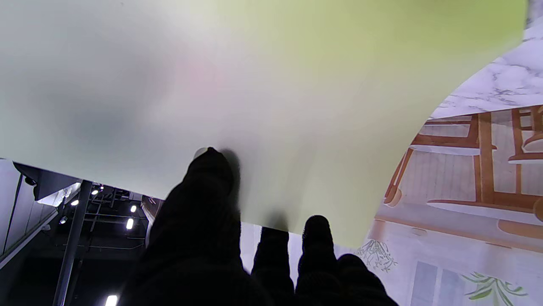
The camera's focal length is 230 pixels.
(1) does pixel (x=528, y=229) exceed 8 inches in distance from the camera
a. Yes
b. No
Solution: a. Yes
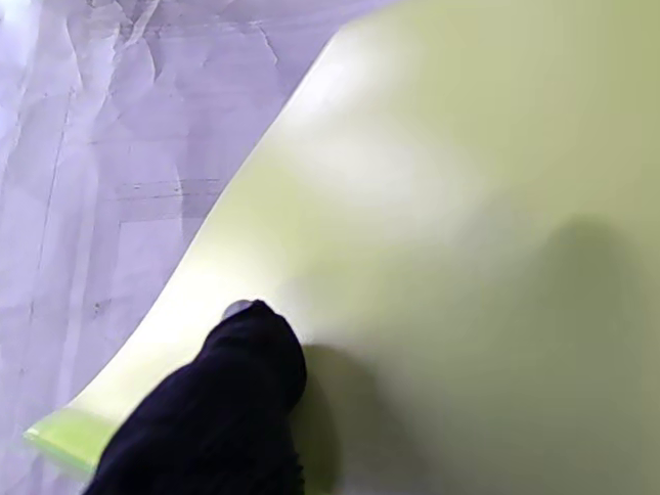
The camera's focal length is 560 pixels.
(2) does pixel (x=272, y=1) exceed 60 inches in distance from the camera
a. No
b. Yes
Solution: a. No
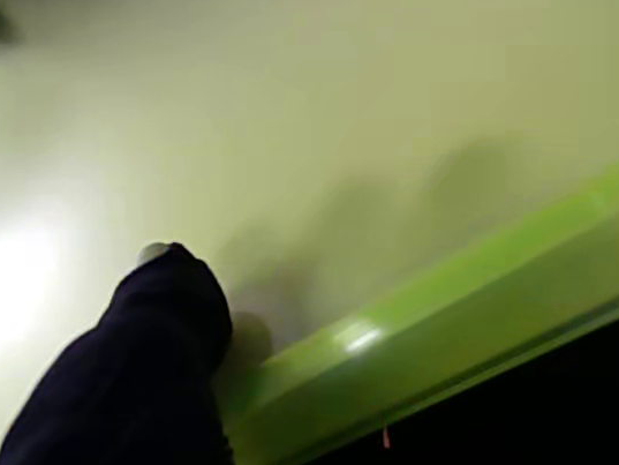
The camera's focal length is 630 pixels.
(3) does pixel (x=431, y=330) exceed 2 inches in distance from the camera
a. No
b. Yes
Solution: b. Yes
